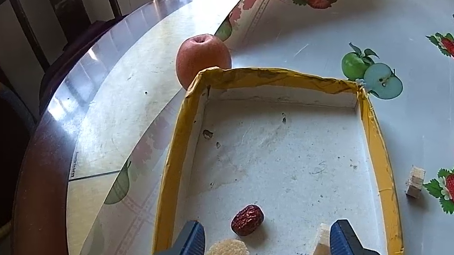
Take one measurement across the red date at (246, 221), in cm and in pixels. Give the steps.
Actual span ≈ 3.0 cm
Edge pixels: (233, 232), (261, 209)
Span in the image = √((261 − 233)² + (232 − 209)²) = 36 px
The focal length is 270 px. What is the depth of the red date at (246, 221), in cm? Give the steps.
Depth = focal length × actual span ÷ span in the image = 270 × 3.0 ÷ 36 = 22.5 cm
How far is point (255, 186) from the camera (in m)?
0.260
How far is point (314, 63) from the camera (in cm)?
35.4
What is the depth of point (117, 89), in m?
0.376
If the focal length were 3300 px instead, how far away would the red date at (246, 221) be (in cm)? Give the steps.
Depth = focal length × actual span ÷ span in the image = 3300 × 3.0 ÷ 36 = 275.0 cm
